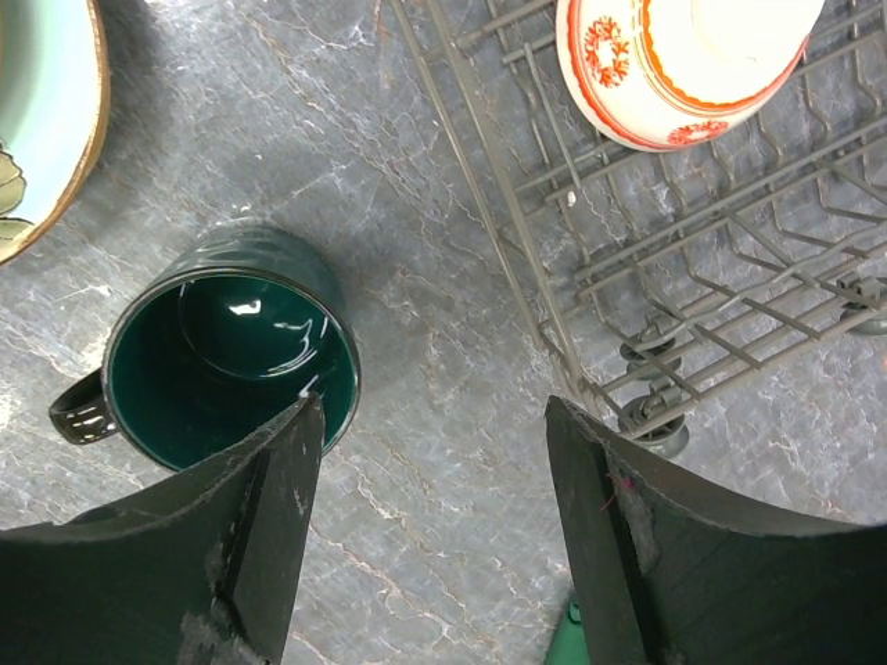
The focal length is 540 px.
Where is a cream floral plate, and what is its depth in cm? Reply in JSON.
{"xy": [53, 76], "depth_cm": 19.2}
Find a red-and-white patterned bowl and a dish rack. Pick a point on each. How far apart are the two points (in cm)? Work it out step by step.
Red-and-white patterned bowl: at (663, 75), depth ≈ 21.6 cm
Dish rack: at (718, 256), depth ≈ 31.7 cm
Offset across the image ≈ 9.4 cm
Depth offset = 31.7 - 21.6 = 10.1 cm
Straight-line distance = sqrt(offset across the image^2 + depth offset^2) = sqrt(9.4^2 + 10.1^2) = 13.8 cm
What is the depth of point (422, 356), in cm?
30.2
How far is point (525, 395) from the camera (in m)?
0.33
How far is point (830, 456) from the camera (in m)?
0.41
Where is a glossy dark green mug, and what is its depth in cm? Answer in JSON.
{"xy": [239, 331], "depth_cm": 26.7}
